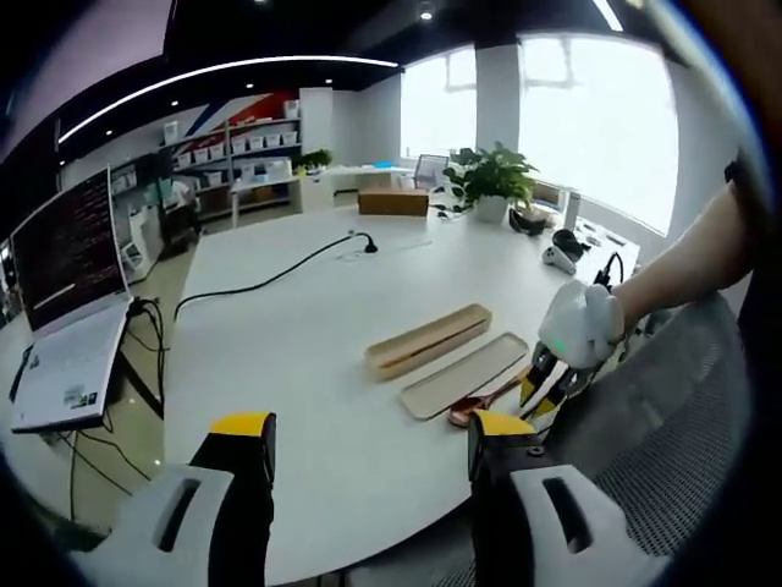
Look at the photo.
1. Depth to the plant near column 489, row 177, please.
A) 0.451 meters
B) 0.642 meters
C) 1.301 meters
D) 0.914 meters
D)
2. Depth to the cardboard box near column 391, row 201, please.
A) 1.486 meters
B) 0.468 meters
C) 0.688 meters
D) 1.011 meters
D)
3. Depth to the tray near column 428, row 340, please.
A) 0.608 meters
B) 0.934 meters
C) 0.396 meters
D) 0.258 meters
C)
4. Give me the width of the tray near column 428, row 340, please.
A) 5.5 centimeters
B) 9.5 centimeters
A)
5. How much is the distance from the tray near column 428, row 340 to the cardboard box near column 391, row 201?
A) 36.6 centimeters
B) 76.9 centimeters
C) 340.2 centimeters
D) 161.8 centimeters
B)
